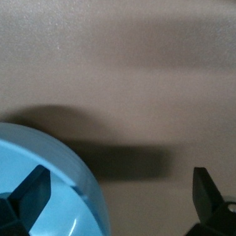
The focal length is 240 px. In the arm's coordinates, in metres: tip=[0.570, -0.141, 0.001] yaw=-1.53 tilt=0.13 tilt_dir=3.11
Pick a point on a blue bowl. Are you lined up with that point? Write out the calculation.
Blue bowl: pixel (10, 179)
Where the gripper would land: (122, 176)
Error right in the image ≈ -0.078 m
Error up in the image ≈ -0.001 m
Image right, in the arm's axes = (cos(yaw), sin(yaw)) = (cos(-1.53), sin(-1.53)) = (0.041, -0.999)
Image up, in the arm's axes = (-sin(yaw), cos(yaw)) = (0.999, 0.041)
Move = error right × image right + error up × image up = -0.078 × (0.041, -0.999) + (-0.001) × (0.999, 0.041) = (-0.004, 0.078) m
Goal = tip + move = (0.570, -0.141) + (-0.004, 0.078) = (0.566, -0.063) m
Length of the move = √((-0.004)² + 0.078²) = 0.078 m
Lined up (within 0.02 m)? 0.078 ≥ 0.02, so no
